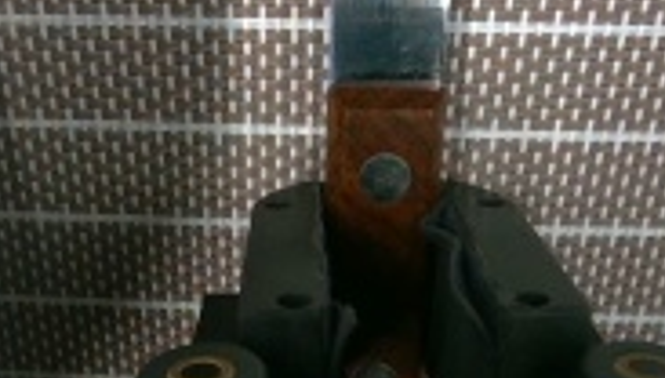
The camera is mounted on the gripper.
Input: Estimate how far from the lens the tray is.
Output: tray not visible
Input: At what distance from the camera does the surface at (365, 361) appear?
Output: 10.0 cm
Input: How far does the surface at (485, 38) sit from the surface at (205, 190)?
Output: 4.5 cm
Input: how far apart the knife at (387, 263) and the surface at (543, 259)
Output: 2.0 cm
